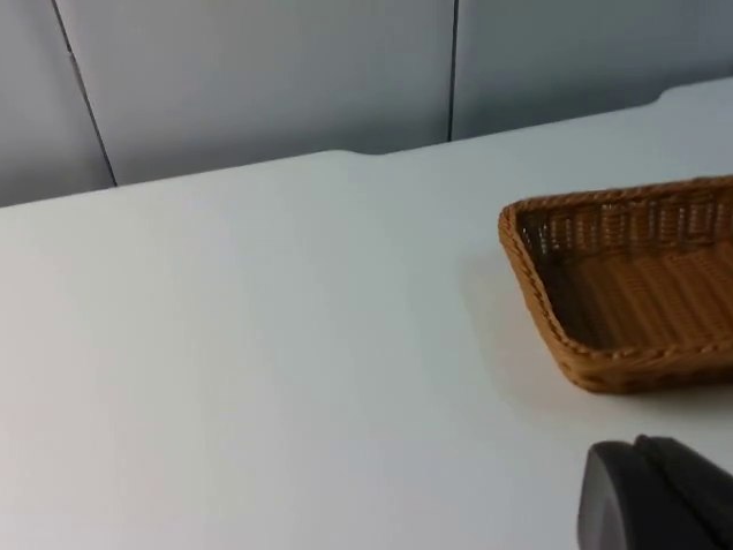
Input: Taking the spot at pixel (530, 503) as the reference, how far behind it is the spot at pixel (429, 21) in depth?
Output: Approximately 31.2 centimetres
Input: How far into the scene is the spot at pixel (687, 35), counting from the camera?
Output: Approximately 86.7 centimetres
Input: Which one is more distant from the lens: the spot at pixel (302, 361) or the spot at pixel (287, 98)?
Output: The spot at pixel (287, 98)
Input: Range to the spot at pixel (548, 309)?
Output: Approximately 51.1 centimetres
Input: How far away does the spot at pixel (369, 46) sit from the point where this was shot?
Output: Approximately 77.2 centimetres
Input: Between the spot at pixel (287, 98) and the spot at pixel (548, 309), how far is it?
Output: Approximately 41.6 centimetres
